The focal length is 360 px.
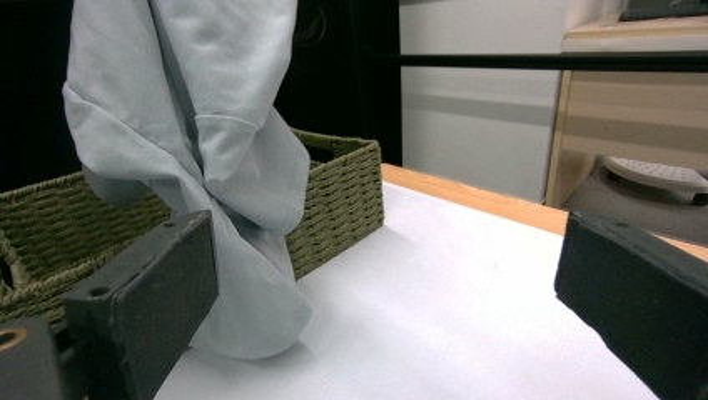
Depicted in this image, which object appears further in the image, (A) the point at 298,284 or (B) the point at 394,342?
(A) the point at 298,284

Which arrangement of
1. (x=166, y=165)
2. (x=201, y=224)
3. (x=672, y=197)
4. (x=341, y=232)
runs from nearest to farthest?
(x=201, y=224), (x=166, y=165), (x=341, y=232), (x=672, y=197)

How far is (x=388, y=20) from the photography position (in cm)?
144.0

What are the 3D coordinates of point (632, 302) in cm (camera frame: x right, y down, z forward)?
(5.8, 2.2, 7.5)

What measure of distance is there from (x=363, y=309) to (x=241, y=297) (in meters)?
0.141

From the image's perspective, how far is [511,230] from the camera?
1.474 feet

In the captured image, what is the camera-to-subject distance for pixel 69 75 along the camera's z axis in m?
0.213

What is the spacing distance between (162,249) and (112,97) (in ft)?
0.601

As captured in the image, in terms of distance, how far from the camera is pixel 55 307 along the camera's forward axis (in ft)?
0.850

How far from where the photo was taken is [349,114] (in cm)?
174.3

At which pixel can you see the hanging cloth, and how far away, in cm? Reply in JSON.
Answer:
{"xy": [207, 125], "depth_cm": 22.6}

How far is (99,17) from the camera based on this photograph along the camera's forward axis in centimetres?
20.8

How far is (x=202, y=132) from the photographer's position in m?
0.227

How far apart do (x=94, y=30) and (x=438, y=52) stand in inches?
61.41

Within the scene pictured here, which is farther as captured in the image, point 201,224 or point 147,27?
point 147,27

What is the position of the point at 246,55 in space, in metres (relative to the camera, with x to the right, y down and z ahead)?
(-0.072, -0.097, 0.243)

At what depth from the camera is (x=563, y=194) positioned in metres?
1.619

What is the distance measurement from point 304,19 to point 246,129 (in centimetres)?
148.4
